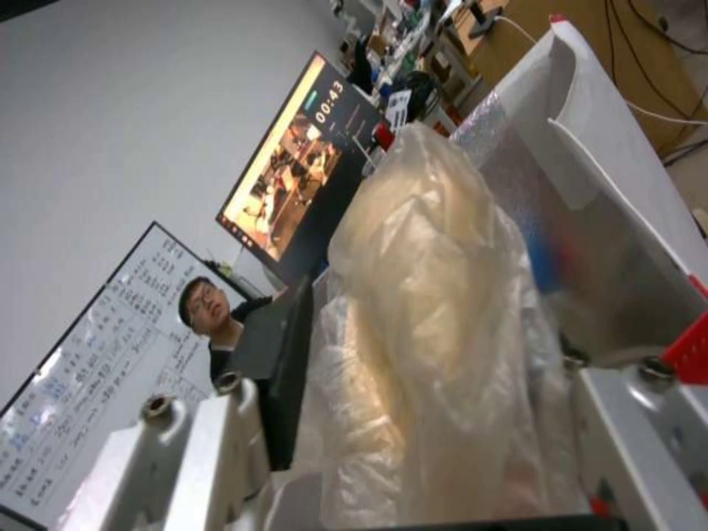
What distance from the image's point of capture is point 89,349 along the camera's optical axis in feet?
6.80

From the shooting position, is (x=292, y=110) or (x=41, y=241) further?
(x=41, y=241)

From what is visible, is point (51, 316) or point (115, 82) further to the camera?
point (115, 82)

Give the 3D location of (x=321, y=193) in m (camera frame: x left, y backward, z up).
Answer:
(0.115, -1.300, 0.205)

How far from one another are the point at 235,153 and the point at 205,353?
5.000ft

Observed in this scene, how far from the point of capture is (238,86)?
3.66 m

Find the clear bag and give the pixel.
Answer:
(435,310)

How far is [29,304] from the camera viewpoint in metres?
2.08

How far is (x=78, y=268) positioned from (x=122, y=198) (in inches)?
20.15

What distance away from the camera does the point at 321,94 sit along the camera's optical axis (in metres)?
1.32

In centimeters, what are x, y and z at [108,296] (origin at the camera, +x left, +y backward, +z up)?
(154.5, -224.8, -12.9)

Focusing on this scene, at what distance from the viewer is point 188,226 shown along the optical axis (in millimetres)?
2822

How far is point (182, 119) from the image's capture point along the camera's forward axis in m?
3.16

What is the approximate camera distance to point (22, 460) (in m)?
1.73

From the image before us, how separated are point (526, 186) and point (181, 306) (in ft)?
5.83

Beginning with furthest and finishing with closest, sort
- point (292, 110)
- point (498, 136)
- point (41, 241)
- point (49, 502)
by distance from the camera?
1. point (41, 241)
2. point (49, 502)
3. point (292, 110)
4. point (498, 136)

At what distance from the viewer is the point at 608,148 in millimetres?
186

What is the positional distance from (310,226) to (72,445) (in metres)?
1.63
